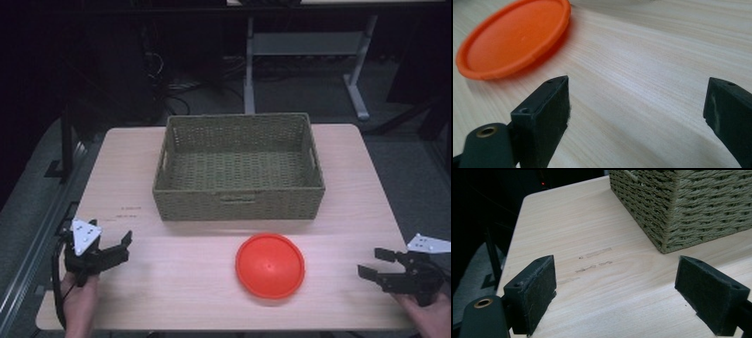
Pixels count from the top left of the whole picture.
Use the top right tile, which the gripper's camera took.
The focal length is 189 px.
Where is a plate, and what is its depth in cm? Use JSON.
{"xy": [515, 35], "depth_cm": 25.3}
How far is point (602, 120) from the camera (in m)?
0.145
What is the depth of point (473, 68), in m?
0.213
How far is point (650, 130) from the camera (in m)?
0.130
